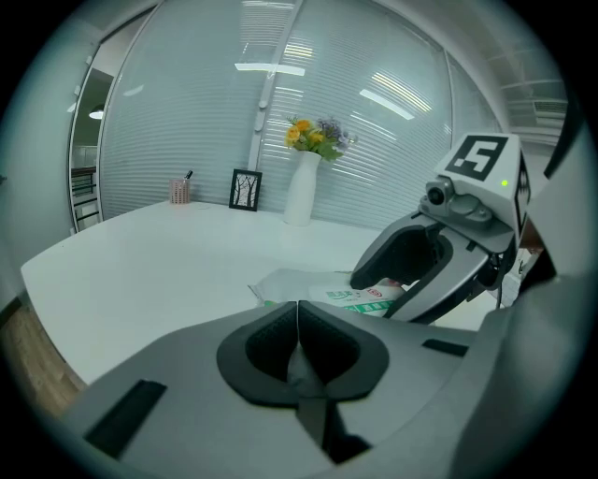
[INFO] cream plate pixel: not in the image
